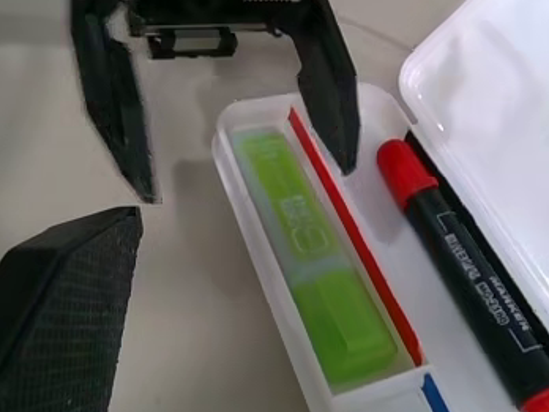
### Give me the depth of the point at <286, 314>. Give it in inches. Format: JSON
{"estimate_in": 8.8}

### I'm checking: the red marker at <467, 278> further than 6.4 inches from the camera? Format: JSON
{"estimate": true}

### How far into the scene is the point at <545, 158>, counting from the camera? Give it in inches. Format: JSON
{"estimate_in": 9.4}

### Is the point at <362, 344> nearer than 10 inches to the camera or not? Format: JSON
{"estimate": true}

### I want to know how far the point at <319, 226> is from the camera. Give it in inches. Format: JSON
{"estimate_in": 9.5}

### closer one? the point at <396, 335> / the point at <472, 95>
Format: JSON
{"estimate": "point at <396, 335>"}

